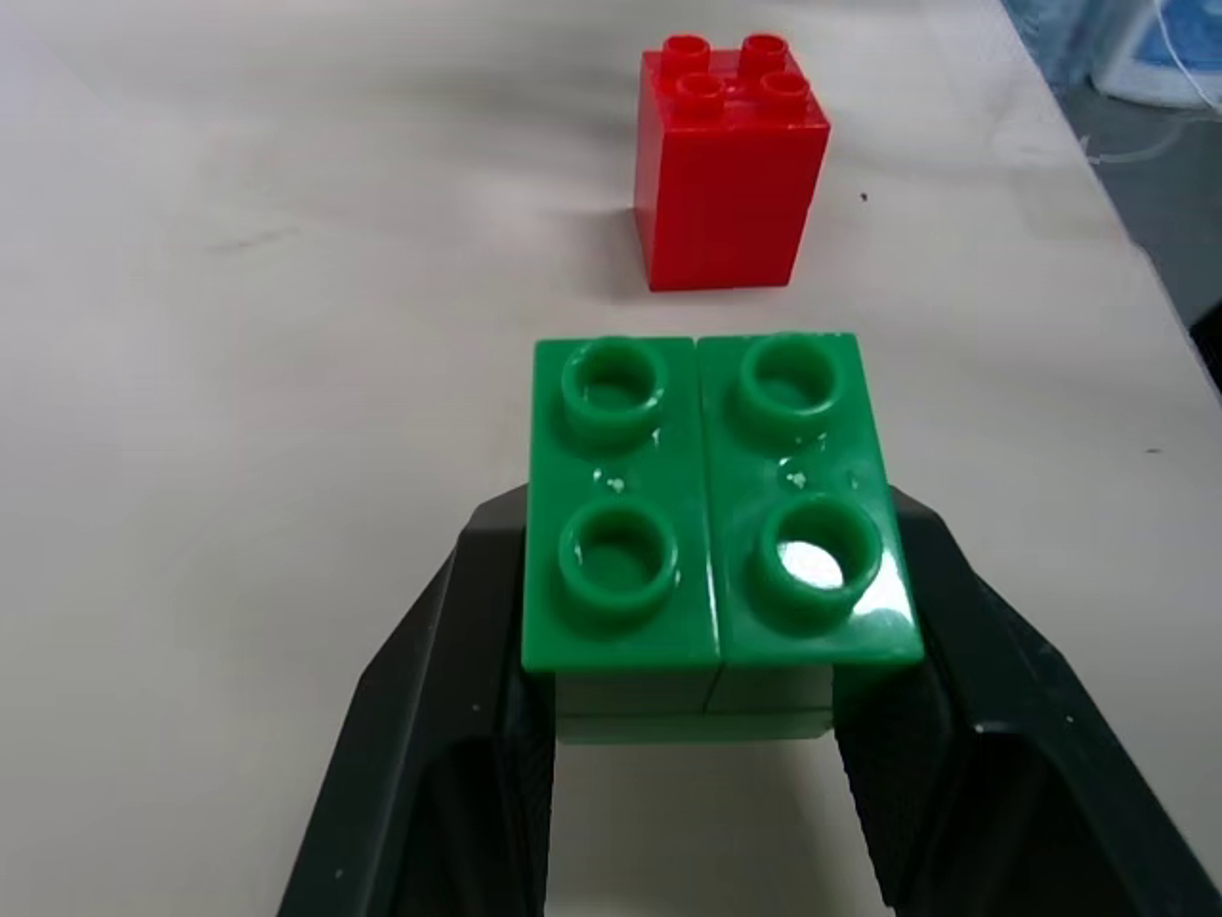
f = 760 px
What gripper opening do I need for the green block at 621,619 in centimetres? Answer in a sentence.
The breadth of the green block at 621,619 is about 1.6 cm.
In terms of distance to the camera, which is greater: the green block at 621,619 or the red cube at 732,125? Answer in a sentence.
Between the red cube at 732,125 and the green block at 621,619, the one that lies farther from the camera is the red cube.
The green block at 621,619 — how long is it in centimetres? Answer in a sentence.
The physical length of the green block at 621,619 comes to roughly 3.6 cm.
